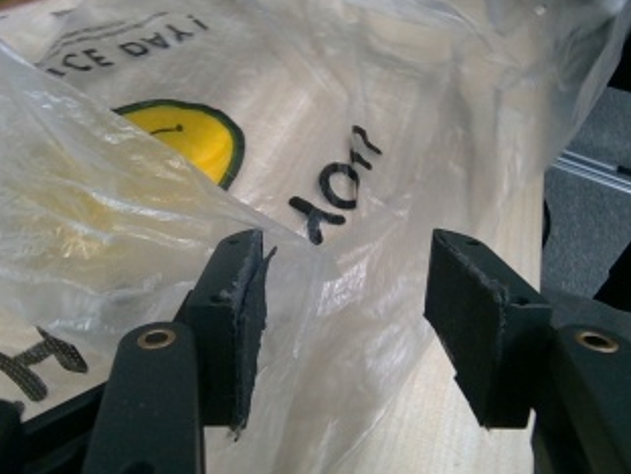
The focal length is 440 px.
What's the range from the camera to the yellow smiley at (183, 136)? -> 225 mm
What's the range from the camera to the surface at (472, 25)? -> 317 mm
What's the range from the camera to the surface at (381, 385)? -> 162 mm
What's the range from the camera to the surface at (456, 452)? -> 152 mm
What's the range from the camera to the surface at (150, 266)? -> 177 mm
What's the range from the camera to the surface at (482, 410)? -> 78 mm
